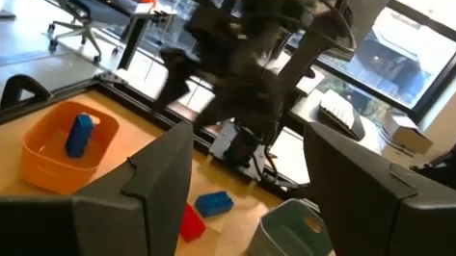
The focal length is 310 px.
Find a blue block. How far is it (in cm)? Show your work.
Position in the image: (83, 126)
Opposite edges: (71, 156), (87, 115)
Size in pixels = sqrt((87 - 71)^2 + (156 - 115)^2) = 44 px
Physical size ≈ 6.9 cm
Distance from the camera = focal length * physical size / size in pixels = 310 * 6.9 / 44 = 48.6 cm
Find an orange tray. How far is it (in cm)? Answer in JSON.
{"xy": [59, 173], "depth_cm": 40.5}
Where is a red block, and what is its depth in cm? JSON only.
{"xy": [192, 226], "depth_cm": 46.8}
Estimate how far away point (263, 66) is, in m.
0.42
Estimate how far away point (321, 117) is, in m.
1.12
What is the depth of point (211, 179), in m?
0.63
